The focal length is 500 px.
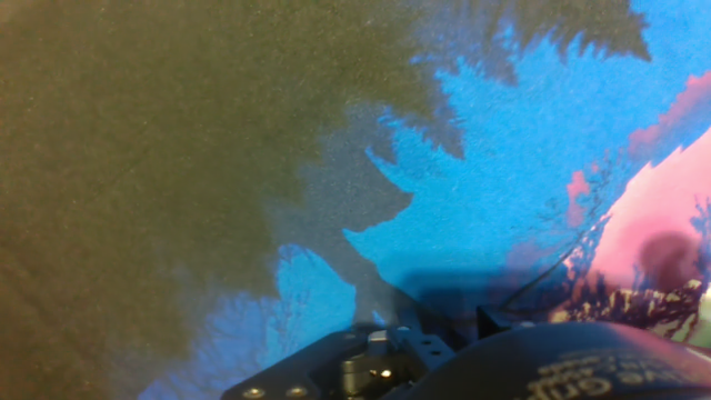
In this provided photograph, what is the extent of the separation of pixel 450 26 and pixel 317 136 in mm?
78

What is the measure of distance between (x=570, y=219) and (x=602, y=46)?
3.08 inches

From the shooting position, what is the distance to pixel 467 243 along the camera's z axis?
228 mm

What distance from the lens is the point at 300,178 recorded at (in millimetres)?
231

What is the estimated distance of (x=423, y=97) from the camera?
22.8 cm

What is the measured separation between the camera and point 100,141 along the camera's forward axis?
0.234 metres

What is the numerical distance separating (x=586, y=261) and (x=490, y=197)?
0.051 m

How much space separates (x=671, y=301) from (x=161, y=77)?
0.826 ft

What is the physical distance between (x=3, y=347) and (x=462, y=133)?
0.778 ft

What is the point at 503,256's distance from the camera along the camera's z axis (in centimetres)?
22.7

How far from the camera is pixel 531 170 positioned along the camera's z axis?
0.226 metres

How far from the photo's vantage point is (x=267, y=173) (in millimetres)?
231

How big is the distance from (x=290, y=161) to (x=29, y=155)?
0.123 metres

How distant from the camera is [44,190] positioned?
23.6 cm

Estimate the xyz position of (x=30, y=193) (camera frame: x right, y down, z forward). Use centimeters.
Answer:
(-15.5, -0.4, 23.6)

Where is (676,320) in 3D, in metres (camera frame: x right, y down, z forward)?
(0.139, 0.053, 0.224)

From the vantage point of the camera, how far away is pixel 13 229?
23.6 centimetres

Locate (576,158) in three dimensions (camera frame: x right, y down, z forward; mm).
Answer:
(95, -20, 225)
